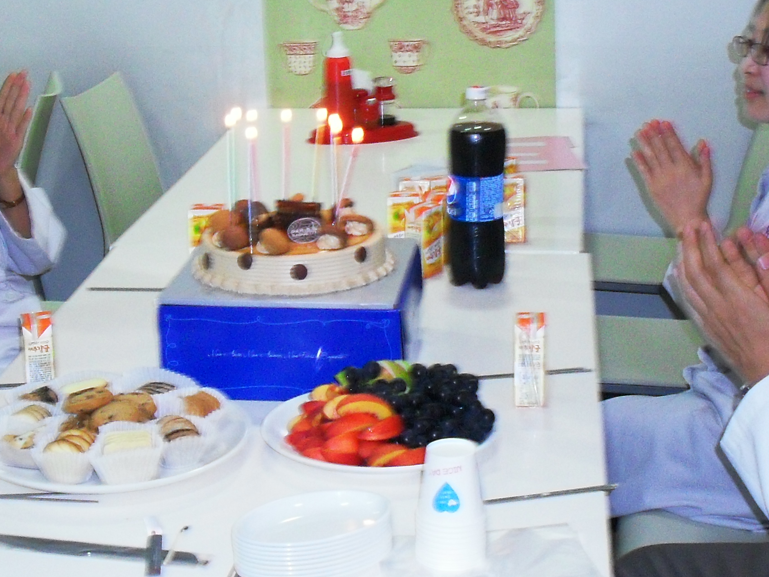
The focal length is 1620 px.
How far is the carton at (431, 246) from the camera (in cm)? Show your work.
Edges: (432, 205), (432, 277)
True size ≈ 11.5 cm
Size in the image = 277 − 205 = 72 px
Distance = focal length × true size / size in the image = 1620 × 11.5 / 72 = 258.8 cm
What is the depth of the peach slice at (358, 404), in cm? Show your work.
Edges: (323, 408), (391, 407)
True size ≈ 8.2 cm
Size in the image = √((391 − 323)² + (408 − 407)²) = 68 px
Distance = focal length × true size / size in the image = 1620 × 8.2 / 68 = 195.4 cm
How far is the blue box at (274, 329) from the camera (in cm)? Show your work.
Edges: (159, 340), (418, 305)
True size ≈ 36.0 cm
Size in the image = √((418 − 159)² + (340 − 305)²) = 261 px
Distance = focal length × true size / size in the image = 1620 × 36.0 / 261 = 223.4 cm
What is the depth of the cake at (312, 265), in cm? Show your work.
Edges: (194, 257), (395, 257)
True size ≈ 27.5 cm
Size in the image = 395 − 194 = 201 px
Distance = focal length × true size / size in the image = 1620 × 27.5 / 201 = 221.6 cm
